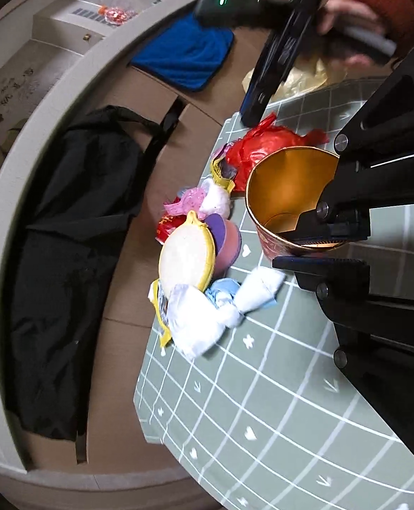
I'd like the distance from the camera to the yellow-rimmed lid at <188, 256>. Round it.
26 cm
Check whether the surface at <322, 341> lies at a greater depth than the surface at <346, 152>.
yes
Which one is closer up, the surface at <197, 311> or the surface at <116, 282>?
the surface at <197, 311>
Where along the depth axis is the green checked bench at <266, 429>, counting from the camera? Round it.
16 cm
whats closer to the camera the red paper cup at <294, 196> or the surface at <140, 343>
the red paper cup at <294, 196>
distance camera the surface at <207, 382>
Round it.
24 cm
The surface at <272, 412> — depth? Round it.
16 cm
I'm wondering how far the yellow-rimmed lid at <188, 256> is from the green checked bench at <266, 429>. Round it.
22 cm
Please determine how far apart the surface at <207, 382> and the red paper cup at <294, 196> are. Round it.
23 cm
